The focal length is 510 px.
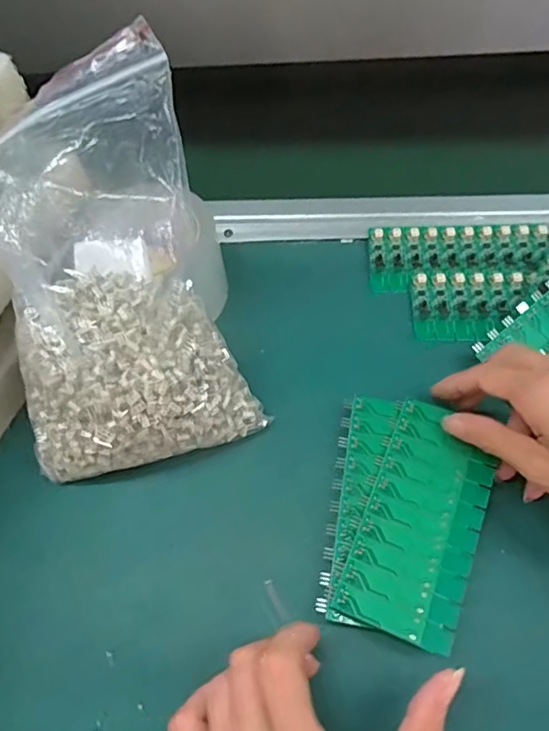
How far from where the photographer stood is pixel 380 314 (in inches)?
15.33

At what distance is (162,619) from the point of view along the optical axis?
0.937 ft

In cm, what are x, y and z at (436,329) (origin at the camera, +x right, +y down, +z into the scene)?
(11.7, -2.5, 37.4)

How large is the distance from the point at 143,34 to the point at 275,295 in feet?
0.64

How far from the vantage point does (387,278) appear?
400 mm

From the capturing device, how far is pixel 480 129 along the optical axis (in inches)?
20.28

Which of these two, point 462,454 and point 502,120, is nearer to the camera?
point 462,454

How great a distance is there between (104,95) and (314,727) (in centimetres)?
30.3

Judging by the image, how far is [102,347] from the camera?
292 millimetres

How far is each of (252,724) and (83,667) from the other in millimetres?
118

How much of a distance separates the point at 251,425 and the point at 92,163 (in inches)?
6.82

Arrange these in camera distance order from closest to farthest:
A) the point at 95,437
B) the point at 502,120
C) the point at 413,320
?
1. the point at 95,437
2. the point at 413,320
3. the point at 502,120

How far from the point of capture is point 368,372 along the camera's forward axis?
14.57 inches

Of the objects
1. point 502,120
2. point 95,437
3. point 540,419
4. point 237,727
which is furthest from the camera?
point 502,120

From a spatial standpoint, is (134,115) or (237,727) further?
(134,115)

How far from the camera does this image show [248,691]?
217mm

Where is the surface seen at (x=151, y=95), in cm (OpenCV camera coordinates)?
(-5.9, -13.0, 25.7)

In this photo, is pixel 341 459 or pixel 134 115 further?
pixel 341 459

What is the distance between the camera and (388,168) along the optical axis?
22.19 inches

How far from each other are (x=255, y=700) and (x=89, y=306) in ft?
0.74

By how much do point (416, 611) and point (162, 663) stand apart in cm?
14.1

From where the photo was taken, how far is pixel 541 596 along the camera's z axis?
0.28m

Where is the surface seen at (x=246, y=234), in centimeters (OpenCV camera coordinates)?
(-2.4, -10.9, 44.1)
